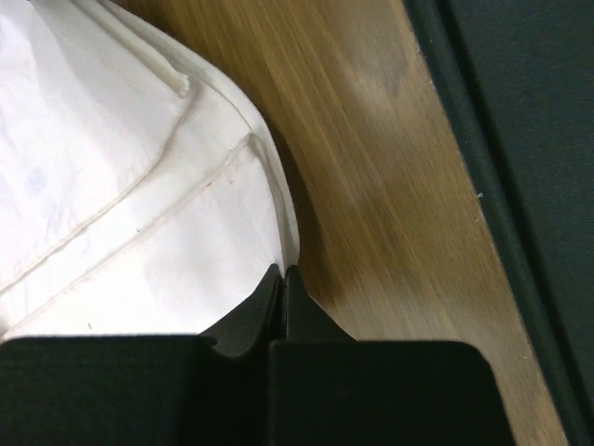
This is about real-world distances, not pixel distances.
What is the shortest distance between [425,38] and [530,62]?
0.126 feet

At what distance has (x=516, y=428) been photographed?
0.522 ft

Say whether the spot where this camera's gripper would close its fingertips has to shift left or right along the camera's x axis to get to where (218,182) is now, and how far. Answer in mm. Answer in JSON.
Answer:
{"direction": "left", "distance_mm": 36}

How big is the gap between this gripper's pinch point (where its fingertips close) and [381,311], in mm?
57

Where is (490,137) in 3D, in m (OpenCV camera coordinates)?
(0.074, -0.035, 0.139)

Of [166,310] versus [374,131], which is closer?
[374,131]

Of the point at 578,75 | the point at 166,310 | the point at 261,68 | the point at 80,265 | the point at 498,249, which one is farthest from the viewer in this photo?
the point at 80,265

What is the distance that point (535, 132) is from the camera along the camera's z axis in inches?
5.18

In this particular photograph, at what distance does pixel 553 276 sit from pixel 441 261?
0.135ft

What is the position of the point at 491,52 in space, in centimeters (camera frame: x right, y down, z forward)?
(7.1, -6.4, 13.2)

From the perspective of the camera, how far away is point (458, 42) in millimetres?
136

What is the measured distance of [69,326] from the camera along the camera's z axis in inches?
10.96

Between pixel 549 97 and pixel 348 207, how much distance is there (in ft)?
0.284

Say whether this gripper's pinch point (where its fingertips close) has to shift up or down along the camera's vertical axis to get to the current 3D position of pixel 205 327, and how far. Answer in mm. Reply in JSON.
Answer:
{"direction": "down", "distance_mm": 43}

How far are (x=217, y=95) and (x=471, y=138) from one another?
0.117 m

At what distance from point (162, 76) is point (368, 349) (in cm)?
18.6

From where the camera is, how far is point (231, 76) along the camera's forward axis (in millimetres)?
182

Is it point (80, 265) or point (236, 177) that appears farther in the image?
point (80, 265)

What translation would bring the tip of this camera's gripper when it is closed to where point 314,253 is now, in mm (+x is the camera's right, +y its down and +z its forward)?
(14, -6, 34)

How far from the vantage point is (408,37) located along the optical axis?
0.468 feet

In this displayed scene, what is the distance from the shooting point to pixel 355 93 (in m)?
0.156

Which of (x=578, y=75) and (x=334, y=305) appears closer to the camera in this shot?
(x=578, y=75)

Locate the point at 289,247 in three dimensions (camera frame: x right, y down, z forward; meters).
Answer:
(-0.005, 0.009, 0.170)

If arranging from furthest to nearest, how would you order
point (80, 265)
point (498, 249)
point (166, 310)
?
point (80, 265), point (166, 310), point (498, 249)

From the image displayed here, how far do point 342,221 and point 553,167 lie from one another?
86mm

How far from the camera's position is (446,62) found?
140 millimetres

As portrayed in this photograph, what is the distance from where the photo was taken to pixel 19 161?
10.14 inches
